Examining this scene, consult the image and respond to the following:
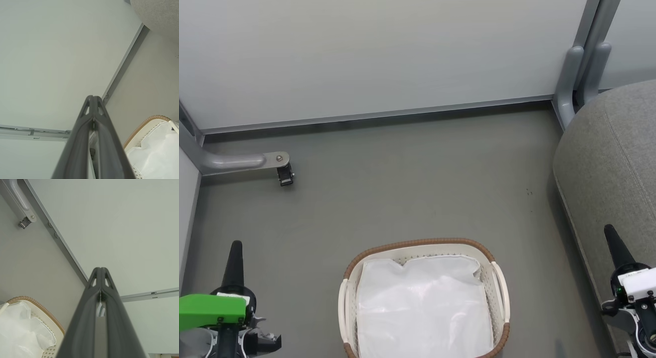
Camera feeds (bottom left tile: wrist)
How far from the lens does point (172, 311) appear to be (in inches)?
34.83

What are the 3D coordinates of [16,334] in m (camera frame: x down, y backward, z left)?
(0.225, -0.424, 0.246)

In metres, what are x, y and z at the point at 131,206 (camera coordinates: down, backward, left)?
(-0.280, -0.524, -0.191)

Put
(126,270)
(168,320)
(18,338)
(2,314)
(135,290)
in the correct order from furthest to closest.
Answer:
(168,320), (135,290), (126,270), (18,338), (2,314)

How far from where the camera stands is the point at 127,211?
0.543 m

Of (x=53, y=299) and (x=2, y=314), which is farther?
(x=53, y=299)

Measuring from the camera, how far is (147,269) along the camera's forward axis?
71.0 cm

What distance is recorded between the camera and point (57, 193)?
57.5 cm

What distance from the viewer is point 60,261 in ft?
2.538

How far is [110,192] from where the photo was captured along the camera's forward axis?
51.6cm

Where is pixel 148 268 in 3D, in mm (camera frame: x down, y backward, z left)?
(-3, -704, -355)

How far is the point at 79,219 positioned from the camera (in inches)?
24.71

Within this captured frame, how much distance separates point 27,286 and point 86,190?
505 mm

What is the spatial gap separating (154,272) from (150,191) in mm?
443

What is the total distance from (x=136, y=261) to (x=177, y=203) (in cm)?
33.9

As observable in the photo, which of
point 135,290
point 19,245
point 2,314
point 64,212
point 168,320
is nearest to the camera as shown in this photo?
point 2,314

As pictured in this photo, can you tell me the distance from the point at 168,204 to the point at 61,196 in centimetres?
48.5

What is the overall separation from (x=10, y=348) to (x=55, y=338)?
0.152 meters

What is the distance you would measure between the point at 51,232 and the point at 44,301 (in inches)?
16.25

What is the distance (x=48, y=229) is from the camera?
74.6 cm

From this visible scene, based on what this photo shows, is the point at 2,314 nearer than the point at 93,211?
Yes

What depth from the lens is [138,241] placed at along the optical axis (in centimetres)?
61.8

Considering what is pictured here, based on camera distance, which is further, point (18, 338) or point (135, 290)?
point (135, 290)
